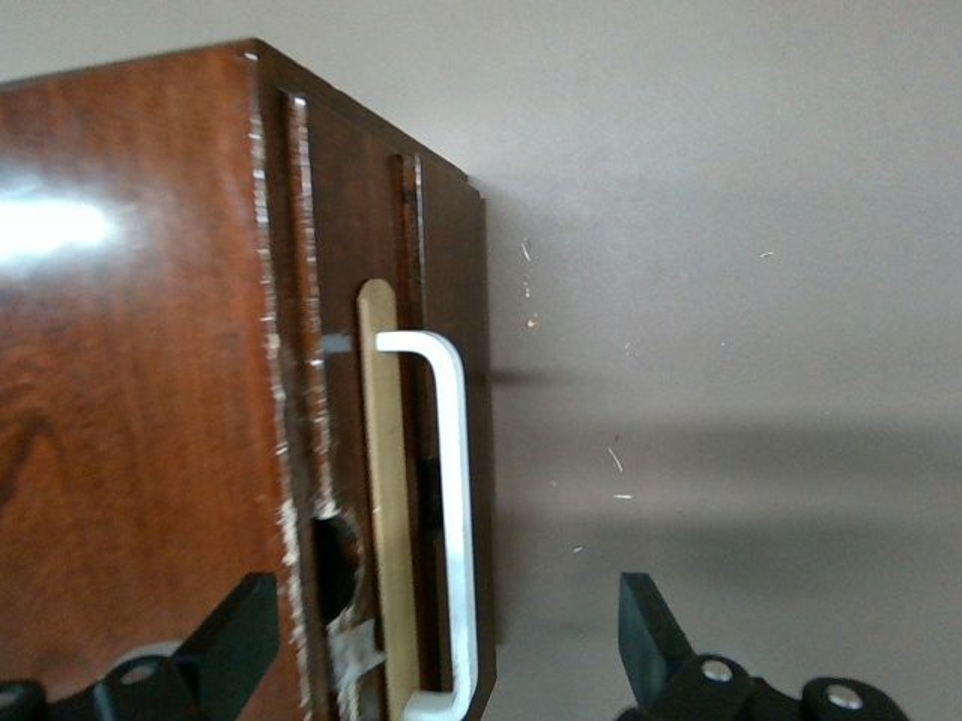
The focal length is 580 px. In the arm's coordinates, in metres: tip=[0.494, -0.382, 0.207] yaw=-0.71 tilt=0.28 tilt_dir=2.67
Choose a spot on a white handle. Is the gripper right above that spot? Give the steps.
White handle: pixel (450, 524)
Going straight down, the gripper lands at: (560, 413)
Offset right in the image ≈ -0.018 m
Offset up in the image ≈ -0.005 m
Image right, in the arm's axes = (cos(yaw), sin(yaw)) = (cos(-0.71), sin(-0.71)) = (0.758, -0.652)
Image up, in the arm's axes = (-sin(yaw), cos(yaw)) = (0.652, 0.758)
Move = offset right × image right + offset up × image up = -0.018 × (0.758, -0.652) + (-0.005) × (0.652, 0.758) = (-0.017, 0.008) m
New position = tip + move = (0.494, -0.382) + (-0.017, 0.008) = (0.477, -0.374) m
Length of the move = √((-0.017)² + 0.008²) = 0.019 m
Lined up (within 0.02 m)? 0.019 < 0.02, so yes
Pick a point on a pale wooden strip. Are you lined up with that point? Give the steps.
Pale wooden strip: pixel (387, 494)
Going straight down, the gripper lands at: (560, 413)
Offset right in the image ≈ -0.042 m
Offset up in the image ≈ 0.006 m (measured parallel to the ground, though from here the point appears below the landing spot)
Image right, in the arm's axes = (cos(yaw), sin(yaw)) = (cos(-0.71), sin(-0.71)) = (0.758, -0.652)
Image up, in the arm's axes = (-sin(yaw), cos(yaw)) = (0.652, 0.758)
Move = offset right × image right + offset up × image up = -0.042 × (0.758, -0.652) + 0.006 × (0.652, 0.758) = (-0.028, 0.032) m
New position = tip + move = (0.494, -0.382) + (-0.028, 0.032) = (0.466, -0.350) m
Length of the move = √((-0.028)² + 0.032²) = 0.043 m
Lined up (within 0.02 m)? 0.043 ≥ 0.02, so no
